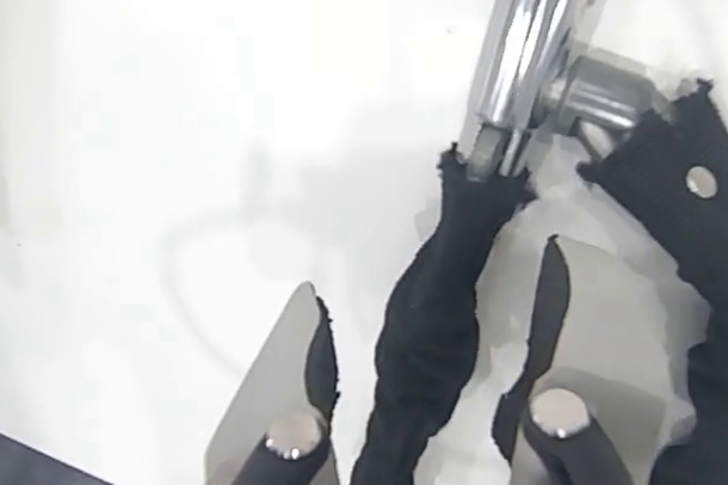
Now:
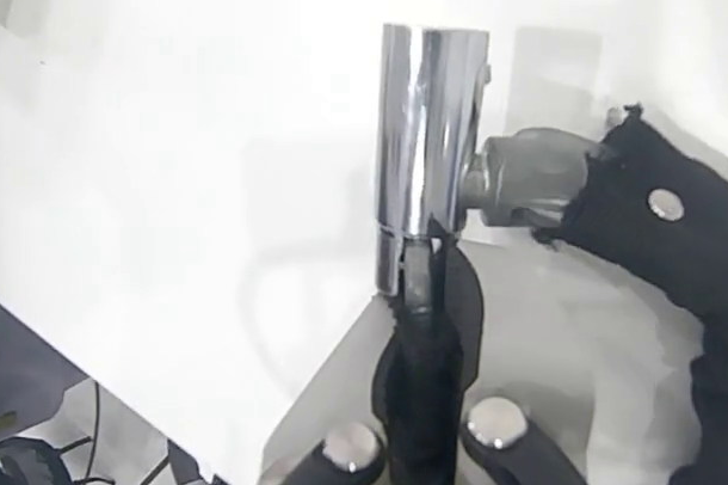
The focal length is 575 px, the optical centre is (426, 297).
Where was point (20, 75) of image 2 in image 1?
[2, 258]
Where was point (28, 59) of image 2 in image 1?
[4, 243]
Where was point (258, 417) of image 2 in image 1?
out of view
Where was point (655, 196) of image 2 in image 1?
moved
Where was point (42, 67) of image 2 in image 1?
[18, 247]
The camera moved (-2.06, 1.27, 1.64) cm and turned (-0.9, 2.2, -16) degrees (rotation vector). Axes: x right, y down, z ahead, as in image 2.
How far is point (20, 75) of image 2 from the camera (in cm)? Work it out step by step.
Same point in image 1: (2, 258)
Lens distortion: too large to triangulate
Depth by eye ≈ 19.3 cm
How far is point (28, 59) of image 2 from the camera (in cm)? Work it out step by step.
Same point in image 1: (4, 243)
Lens distortion: too large to triangulate
Depth by eye ≈ 18.8 cm
